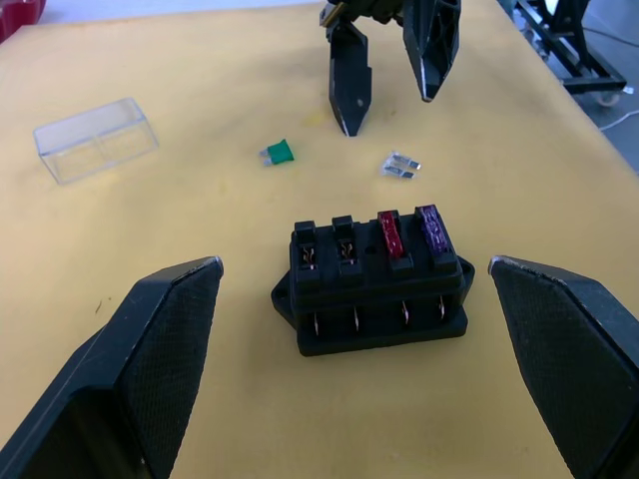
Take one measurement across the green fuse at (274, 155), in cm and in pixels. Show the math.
Actual span: about 1.6 cm
Edges: (264, 160), (289, 149)
Apparent span = sqrt((289 - 264)^2 + (160 - 149)^2) = 27 px
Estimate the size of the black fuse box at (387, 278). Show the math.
Actual span: about 8.1 cm
Edges: (272, 293), (473, 267)
Apparent span = sqrt((473 - 272)^2 + (293 - 267)^2) = 203 px
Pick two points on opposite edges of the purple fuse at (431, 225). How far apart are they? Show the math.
Actual span: about 1.8 cm
Edges: (425, 206), (441, 253)
Apparent span = sqrt((441 - 425)^2 + (253 - 206)^2) = 50 px
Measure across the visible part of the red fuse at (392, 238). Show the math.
Actual span: about 1.7 cm
Edges: (384, 212), (398, 258)
Apparent span = sqrt((398 - 384)^2 + (258 - 212)^2) = 48 px
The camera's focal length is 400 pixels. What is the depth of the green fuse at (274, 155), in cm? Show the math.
Depth = focal length * actual span / apparent span = 400 * 1.6 / 27 = 23.7 cm
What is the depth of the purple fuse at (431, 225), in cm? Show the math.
Depth = focal length * actual span / apparent span = 400 * 1.8 / 50 = 14.4 cm
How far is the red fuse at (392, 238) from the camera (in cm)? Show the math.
Depth = focal length * actual span / apparent span = 400 * 1.7 / 48 = 14.2 cm
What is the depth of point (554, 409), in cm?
7.6
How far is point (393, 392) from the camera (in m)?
0.137
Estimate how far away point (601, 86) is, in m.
1.032
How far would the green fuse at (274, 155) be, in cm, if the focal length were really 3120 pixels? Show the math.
Depth = focal length * actual span / apparent span = 3120 * 1.6 / 27 = 184.9 cm
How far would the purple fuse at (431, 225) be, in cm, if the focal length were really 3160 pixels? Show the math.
Depth = focal length * actual span / apparent span = 3160 * 1.8 / 50 = 113.8 cm
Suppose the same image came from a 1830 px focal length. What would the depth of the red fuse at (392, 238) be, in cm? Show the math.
Depth = focal length * actual span / apparent span = 1830 * 1.7 / 48 = 64.8 cm
